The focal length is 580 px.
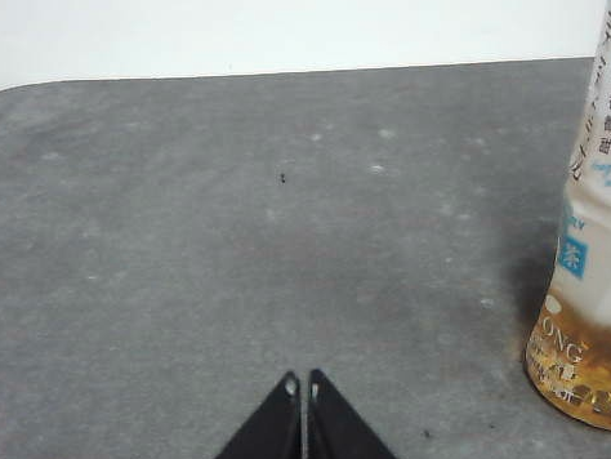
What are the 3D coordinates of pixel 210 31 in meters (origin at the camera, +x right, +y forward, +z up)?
(-0.106, 0.665, 0.222)

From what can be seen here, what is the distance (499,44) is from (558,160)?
0.26m

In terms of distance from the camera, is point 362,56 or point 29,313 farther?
point 362,56

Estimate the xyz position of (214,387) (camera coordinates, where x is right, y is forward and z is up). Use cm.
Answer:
(-4.4, 27.9, -7.6)

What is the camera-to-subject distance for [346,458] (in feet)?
0.28

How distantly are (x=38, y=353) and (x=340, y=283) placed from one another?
0.17m

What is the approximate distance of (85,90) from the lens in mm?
679

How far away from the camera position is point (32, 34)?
2.186 ft

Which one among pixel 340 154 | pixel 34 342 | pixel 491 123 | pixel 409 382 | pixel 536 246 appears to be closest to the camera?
pixel 409 382

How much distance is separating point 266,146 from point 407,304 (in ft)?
0.81

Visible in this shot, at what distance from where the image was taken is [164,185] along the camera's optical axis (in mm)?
465

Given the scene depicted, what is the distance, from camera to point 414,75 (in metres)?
0.67

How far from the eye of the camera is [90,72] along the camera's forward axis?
689mm

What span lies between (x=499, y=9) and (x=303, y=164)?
0.33 metres

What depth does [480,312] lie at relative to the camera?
31.7cm

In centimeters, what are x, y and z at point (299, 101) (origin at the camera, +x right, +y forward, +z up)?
(-0.6, 61.8, 13.5)

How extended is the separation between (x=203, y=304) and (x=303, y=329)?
0.205 ft

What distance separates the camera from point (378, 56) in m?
0.68

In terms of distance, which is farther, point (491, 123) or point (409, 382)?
point (491, 123)

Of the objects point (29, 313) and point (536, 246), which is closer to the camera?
point (29, 313)

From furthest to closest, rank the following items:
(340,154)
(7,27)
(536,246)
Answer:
(7,27) → (340,154) → (536,246)

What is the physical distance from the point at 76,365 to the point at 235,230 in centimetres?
14.3

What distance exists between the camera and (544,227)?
0.39m
